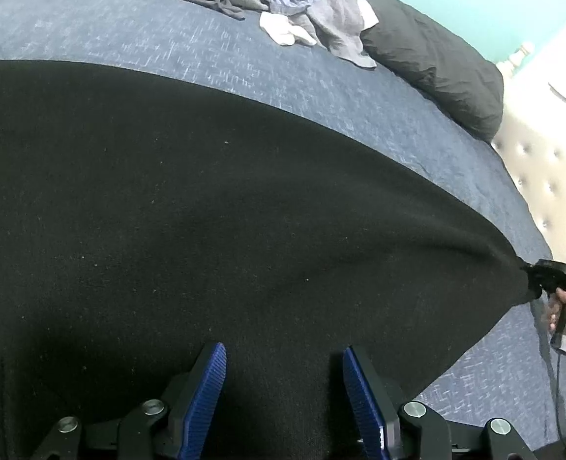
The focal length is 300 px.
Who is nearer to the camera, the spot at (x=417, y=296) or the spot at (x=341, y=136)?
[A] the spot at (x=417, y=296)
[B] the spot at (x=341, y=136)
[A] the spot at (x=417, y=296)
Please report the distance between the lens and the spot at (x=192, y=248).
[A] 0.086 meters
[B] 0.180 meters
[C] 0.059 meters
[D] 0.124 meters
[D] 0.124 meters
How far back from the lens is the spot at (x=260, y=91)?
[A] 0.246 meters
[B] 2.521 meters
[C] 0.535 meters
[D] 1.161 meters
[A] 0.246 meters
How far does the spot at (x=307, y=397) lie from the point of view of this shot?
[A] 0.114 meters
[B] 0.063 meters
[C] 0.205 meters
[D] 0.370 meters
[A] 0.114 meters
Estimate depth: the spot at (x=487, y=85).
[A] 0.293 meters
[B] 0.800 meters
[C] 0.485 meters
[B] 0.800 meters
Is the gap between the camera and the spot at (x=419, y=315) smaller than 0.1 meters?
[A] No
[B] Yes
[A] No
Give me the direct distance from the spot at (x=417, y=296) to the spot at (x=487, y=85).
[A] 0.481 meters
[B] 1.042 meters
[B] 1.042 meters
Let me check the distance from the spot at (x=341, y=136) to the spot at (x=307, y=397).
[A] 0.188 meters
[B] 0.050 meters
[C] 0.097 meters
[D] 0.026 meters
[A] 0.188 meters
